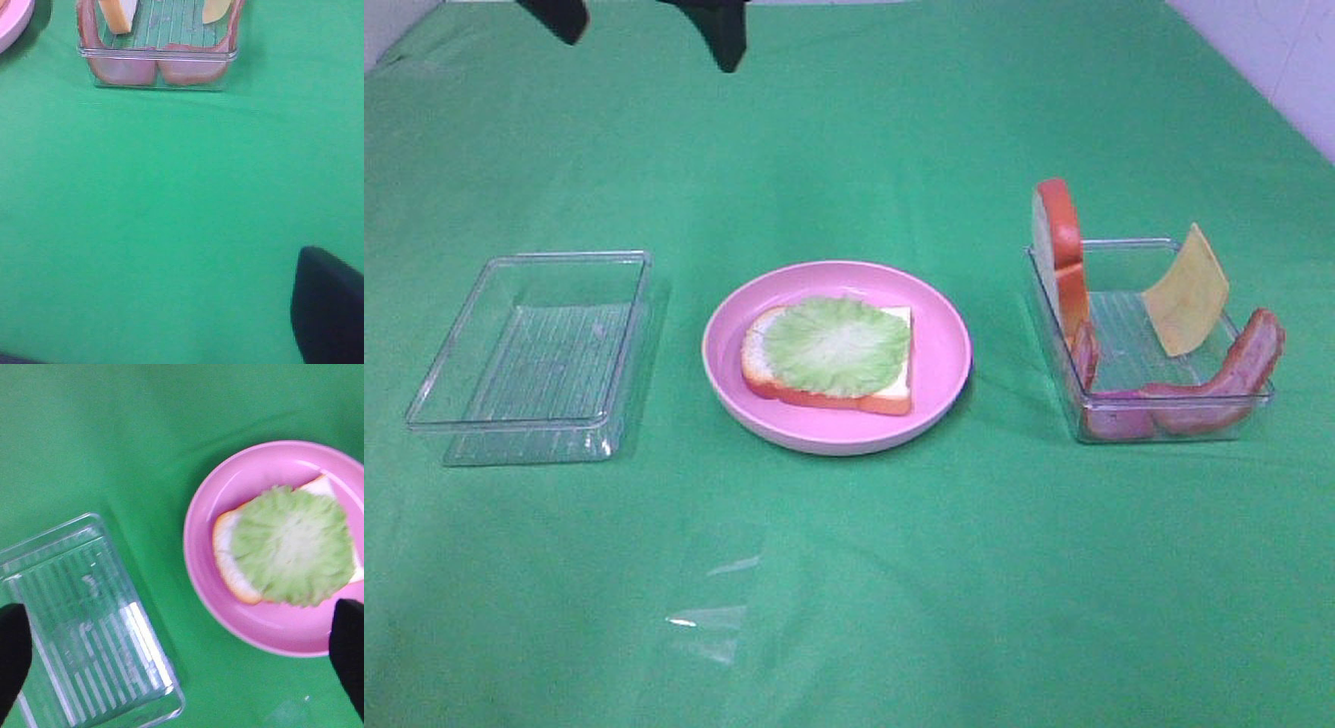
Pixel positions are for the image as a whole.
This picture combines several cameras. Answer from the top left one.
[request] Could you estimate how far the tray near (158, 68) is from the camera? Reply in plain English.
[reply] The depth is 41.6 centimeters.
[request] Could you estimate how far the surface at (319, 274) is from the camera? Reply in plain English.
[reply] The depth is 11.2 centimeters.
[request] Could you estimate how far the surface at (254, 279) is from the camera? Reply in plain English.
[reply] The depth is 34.3 centimeters.
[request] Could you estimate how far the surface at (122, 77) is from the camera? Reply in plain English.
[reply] The depth is 41.7 centimeters.
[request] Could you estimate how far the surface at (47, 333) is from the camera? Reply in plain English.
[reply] The depth is 32.1 centimeters.
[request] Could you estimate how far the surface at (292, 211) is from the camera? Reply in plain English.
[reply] The depth is 36.9 centimeters.
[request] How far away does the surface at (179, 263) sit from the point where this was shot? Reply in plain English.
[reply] Maybe 34.7 centimeters.
